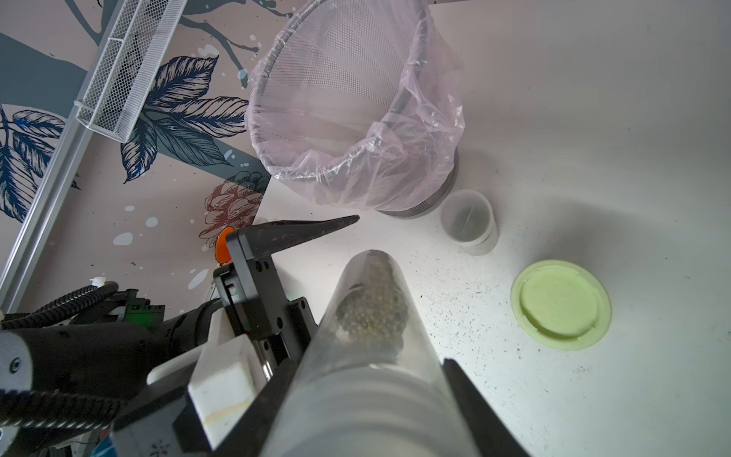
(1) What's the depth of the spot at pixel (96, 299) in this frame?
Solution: 19.0 cm.
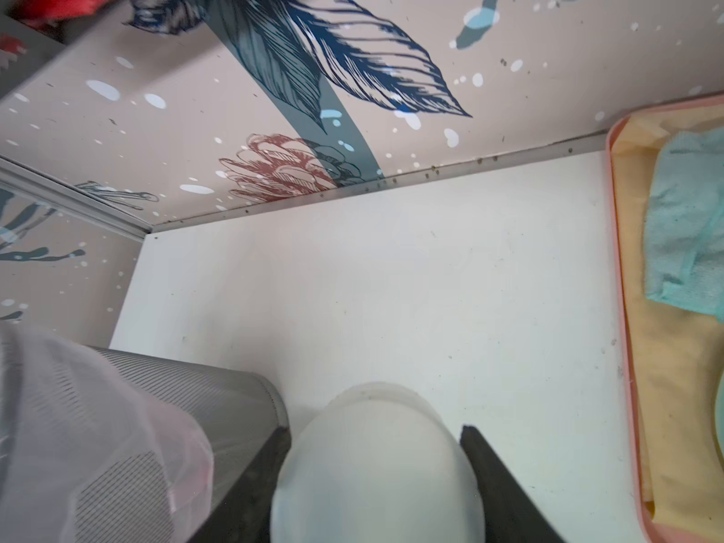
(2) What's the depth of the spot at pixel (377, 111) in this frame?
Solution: 38.1 cm.
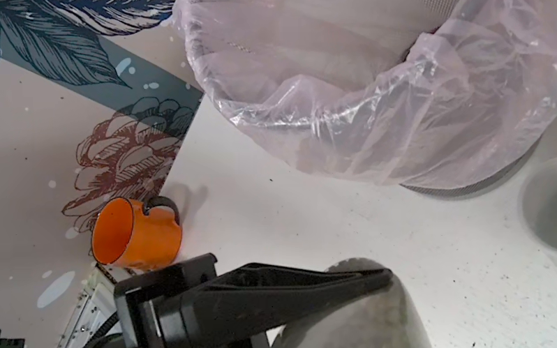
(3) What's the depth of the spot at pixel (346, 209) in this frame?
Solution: 55.0 cm.
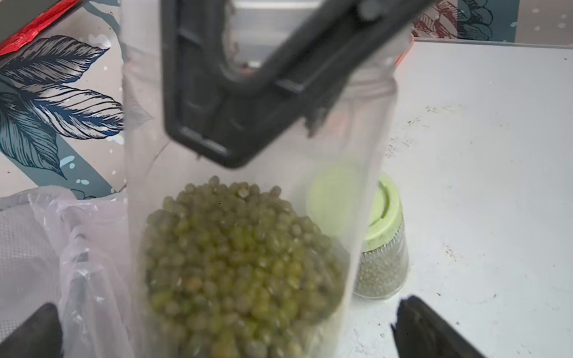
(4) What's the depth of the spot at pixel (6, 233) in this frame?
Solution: 26.5 cm.
